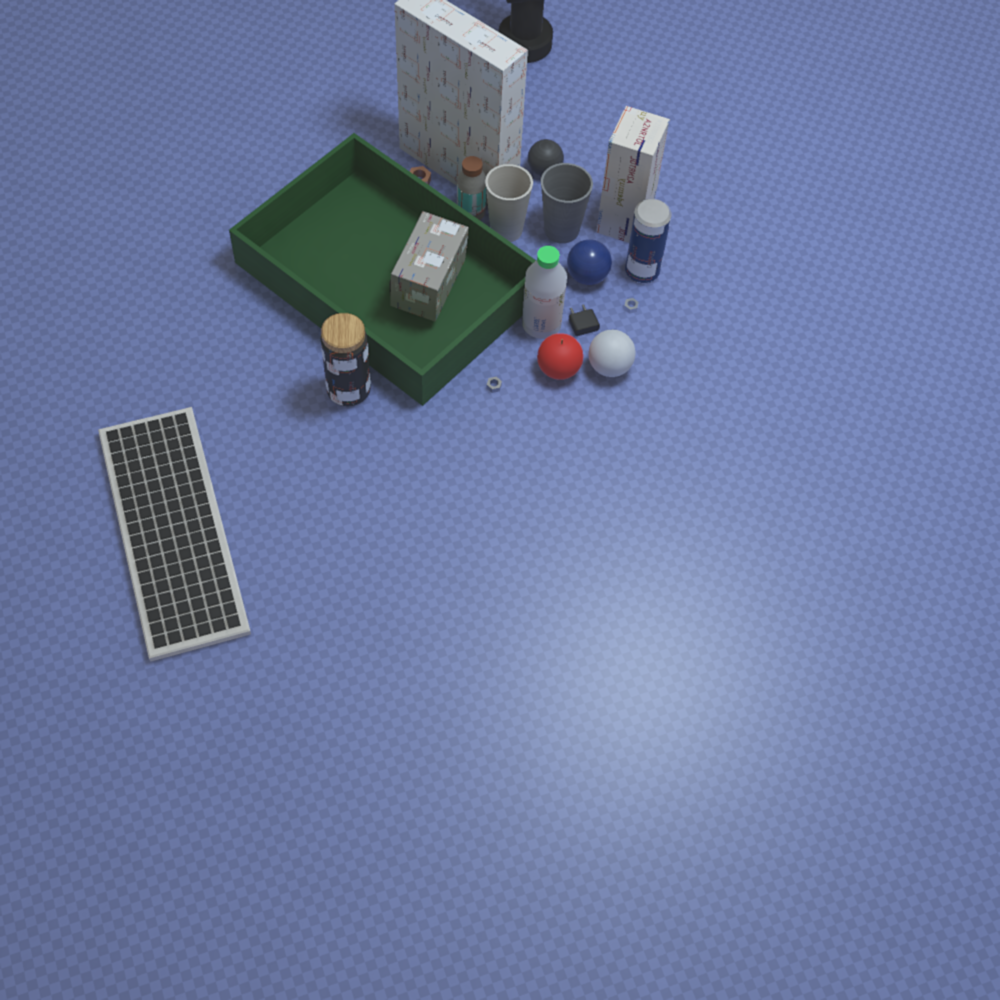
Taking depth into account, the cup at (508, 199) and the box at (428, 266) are 0.5 ft apart.
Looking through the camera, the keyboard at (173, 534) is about 6.3 ft away.
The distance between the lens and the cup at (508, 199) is 7.0 ft.
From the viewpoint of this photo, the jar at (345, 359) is 6.4 ft away.
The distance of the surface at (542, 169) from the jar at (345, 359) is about 1.7 ft.
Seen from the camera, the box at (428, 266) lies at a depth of 6.8 ft.
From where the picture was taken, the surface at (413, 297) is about 6.8 ft away.
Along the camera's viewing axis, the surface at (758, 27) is 8.1 ft out.
